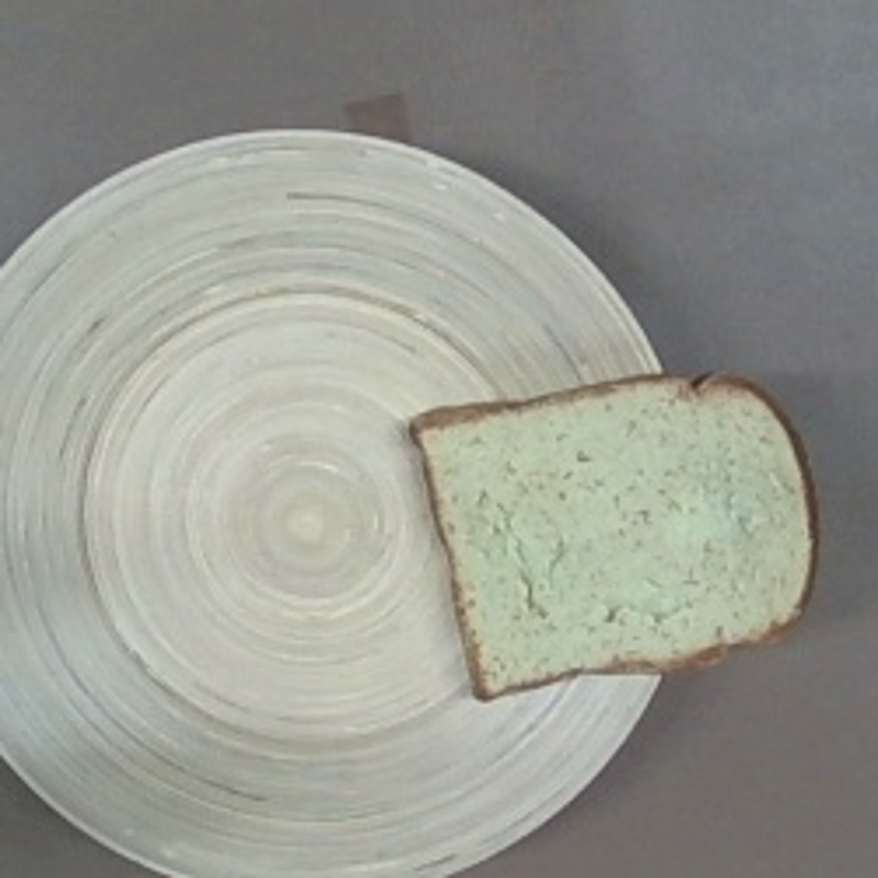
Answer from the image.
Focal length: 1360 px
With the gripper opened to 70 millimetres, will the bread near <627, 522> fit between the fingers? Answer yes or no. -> No.
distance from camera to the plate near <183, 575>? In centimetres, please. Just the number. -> 55.6
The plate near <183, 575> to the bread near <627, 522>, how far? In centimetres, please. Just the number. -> 18.4
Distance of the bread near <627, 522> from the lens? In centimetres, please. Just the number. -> 50.5
